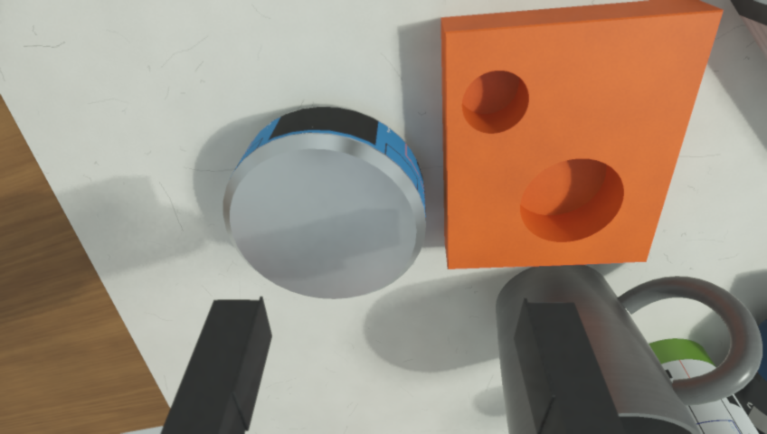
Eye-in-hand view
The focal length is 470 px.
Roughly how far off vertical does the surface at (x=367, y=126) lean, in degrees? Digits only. 0
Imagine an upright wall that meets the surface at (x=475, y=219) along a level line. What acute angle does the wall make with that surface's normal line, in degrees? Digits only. 0
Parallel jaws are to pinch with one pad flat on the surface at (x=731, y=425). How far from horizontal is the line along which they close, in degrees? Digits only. 0
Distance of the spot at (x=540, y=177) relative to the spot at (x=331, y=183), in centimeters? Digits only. 10
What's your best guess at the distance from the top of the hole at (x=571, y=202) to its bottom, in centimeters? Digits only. 2
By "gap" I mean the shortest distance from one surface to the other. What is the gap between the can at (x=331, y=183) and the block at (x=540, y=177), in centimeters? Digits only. 1
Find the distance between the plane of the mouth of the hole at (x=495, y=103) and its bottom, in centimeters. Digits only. 2
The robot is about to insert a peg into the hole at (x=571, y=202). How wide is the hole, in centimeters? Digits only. 4
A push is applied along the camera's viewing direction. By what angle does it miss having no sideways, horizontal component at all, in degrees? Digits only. 35
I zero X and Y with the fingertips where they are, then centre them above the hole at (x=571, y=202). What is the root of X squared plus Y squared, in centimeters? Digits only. 7
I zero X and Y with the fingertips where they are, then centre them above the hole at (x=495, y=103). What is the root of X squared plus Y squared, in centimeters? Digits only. 5
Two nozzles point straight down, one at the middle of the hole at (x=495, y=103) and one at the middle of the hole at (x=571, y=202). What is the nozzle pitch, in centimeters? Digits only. 6
